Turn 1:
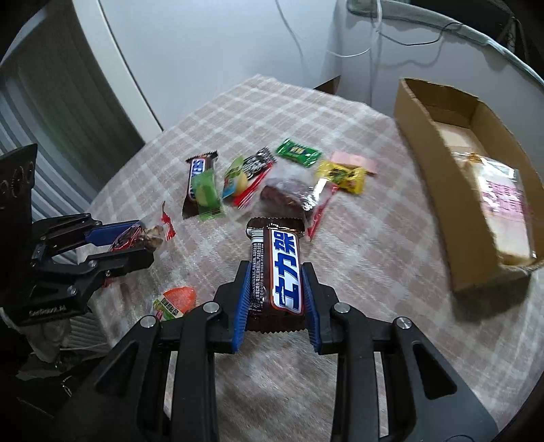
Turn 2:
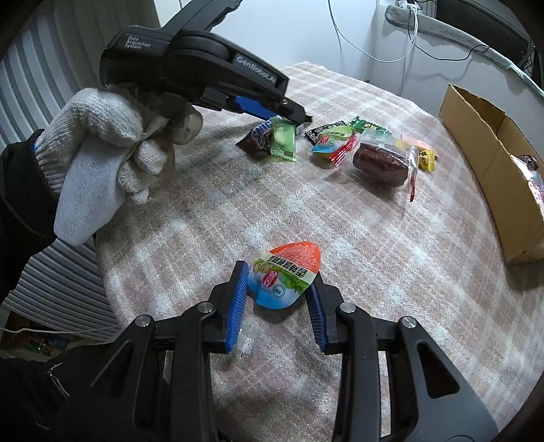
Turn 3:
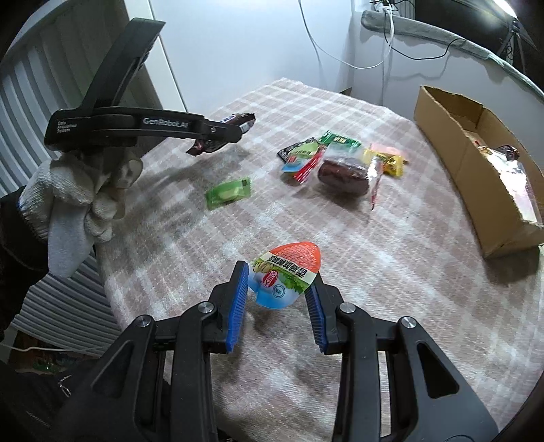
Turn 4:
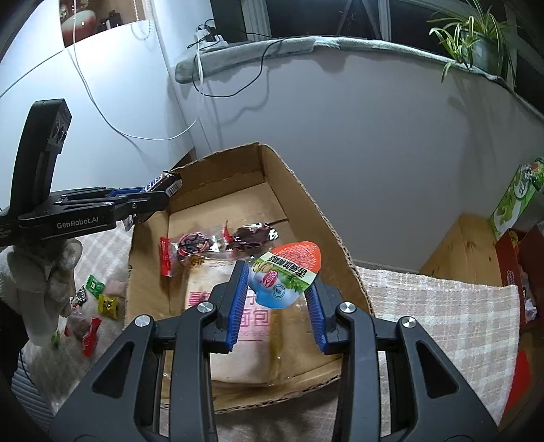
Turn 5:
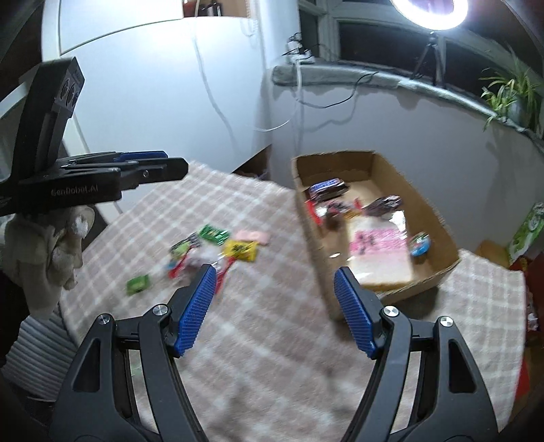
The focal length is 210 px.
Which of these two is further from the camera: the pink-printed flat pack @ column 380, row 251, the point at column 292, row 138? point at column 292, row 138
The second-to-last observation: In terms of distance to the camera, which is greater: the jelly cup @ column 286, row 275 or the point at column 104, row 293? point at column 104, row 293
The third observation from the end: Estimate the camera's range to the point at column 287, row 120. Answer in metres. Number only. 0.280
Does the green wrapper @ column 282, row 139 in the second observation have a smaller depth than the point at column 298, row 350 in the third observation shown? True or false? false
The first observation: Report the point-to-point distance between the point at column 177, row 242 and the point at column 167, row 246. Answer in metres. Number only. 0.012
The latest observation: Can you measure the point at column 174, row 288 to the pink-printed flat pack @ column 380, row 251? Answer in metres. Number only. 0.262
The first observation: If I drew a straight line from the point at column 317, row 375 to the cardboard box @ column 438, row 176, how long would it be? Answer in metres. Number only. 0.192
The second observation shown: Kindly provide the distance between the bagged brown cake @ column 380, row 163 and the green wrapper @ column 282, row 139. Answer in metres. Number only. 0.088
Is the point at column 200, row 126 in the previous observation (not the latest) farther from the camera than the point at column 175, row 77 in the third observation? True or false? true
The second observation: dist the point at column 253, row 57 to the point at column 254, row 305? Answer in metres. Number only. 0.151
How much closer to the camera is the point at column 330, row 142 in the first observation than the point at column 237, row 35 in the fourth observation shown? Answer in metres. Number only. 0.606
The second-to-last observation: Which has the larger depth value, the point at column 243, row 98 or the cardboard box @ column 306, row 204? point at column 243, row 98
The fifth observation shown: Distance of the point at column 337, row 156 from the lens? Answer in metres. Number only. 0.352
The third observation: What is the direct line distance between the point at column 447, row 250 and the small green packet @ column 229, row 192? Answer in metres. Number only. 0.211
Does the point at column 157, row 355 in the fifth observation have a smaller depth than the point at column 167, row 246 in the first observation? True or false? true
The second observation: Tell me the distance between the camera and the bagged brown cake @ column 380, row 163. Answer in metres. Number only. 0.143
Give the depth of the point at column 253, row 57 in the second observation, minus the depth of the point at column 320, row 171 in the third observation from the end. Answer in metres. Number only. -0.078
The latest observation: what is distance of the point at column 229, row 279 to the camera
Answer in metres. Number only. 0.255
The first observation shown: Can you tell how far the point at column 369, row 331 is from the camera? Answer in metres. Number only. 0.062
